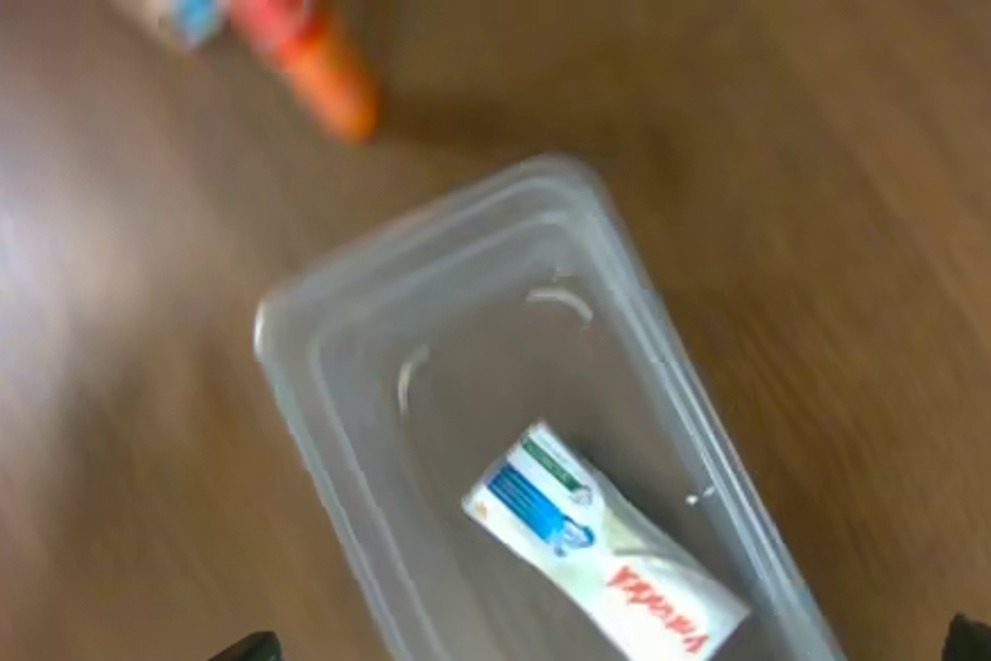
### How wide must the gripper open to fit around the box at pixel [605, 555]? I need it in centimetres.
4.6

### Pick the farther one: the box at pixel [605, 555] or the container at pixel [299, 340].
container

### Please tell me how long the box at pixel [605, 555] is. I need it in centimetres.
12.0

